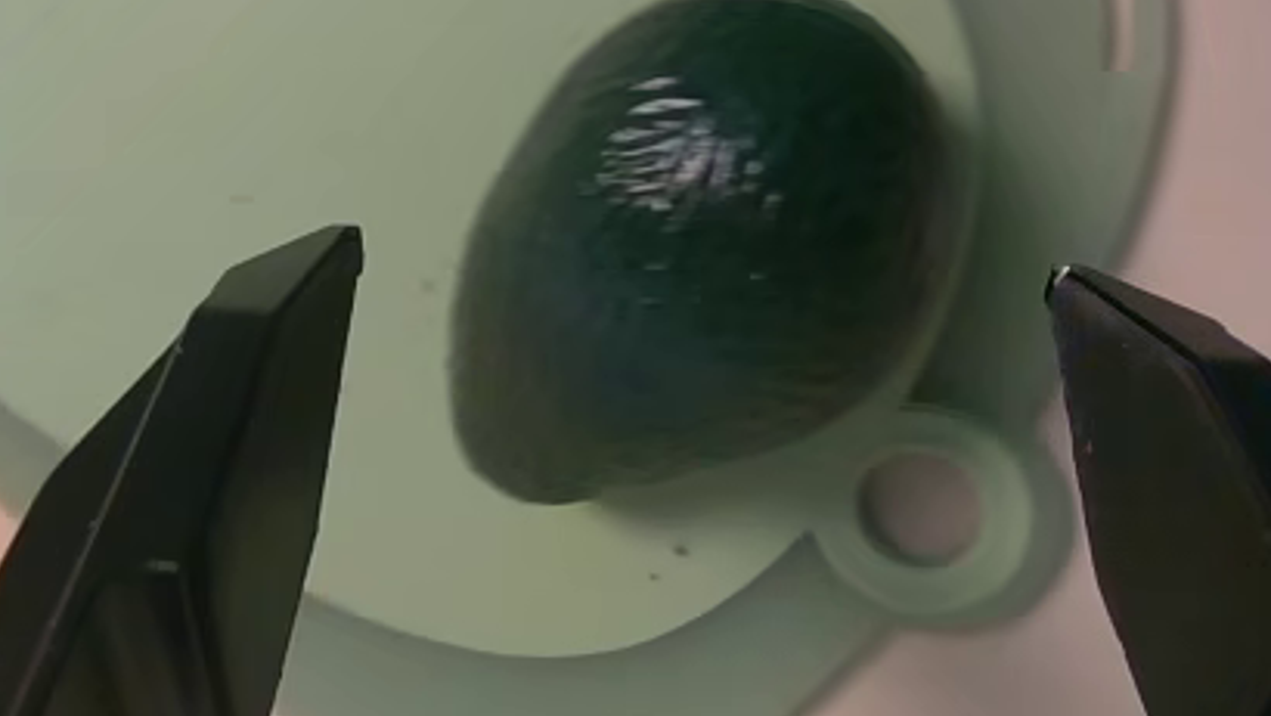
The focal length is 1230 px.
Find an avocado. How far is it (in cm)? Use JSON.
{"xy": [708, 243], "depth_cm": 12.9}
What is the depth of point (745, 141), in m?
0.13
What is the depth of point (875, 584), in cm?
19.8
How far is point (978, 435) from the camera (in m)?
0.19
